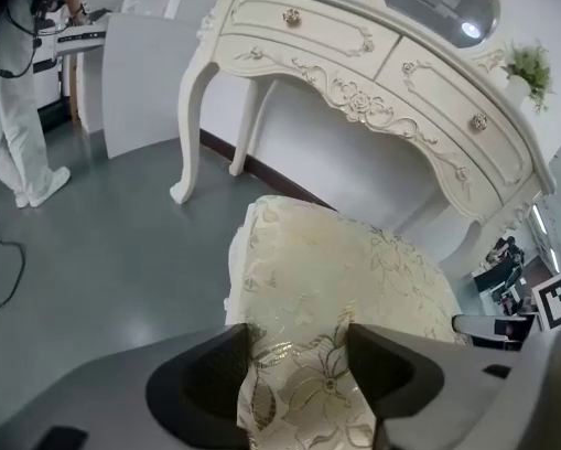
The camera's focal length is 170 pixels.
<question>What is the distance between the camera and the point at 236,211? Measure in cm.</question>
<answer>79.7 cm.</answer>
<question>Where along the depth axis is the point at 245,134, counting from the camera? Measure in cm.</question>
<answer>78.1 cm.</answer>
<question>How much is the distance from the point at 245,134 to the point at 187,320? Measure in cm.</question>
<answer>81.6 cm.</answer>
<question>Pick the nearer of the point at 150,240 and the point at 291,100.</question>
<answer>The point at 150,240.</answer>
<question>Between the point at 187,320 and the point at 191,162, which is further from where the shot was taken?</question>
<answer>The point at 191,162.</answer>
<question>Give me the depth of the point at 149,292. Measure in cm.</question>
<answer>45.5 cm.</answer>
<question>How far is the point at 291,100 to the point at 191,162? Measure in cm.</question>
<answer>54.9 cm.</answer>
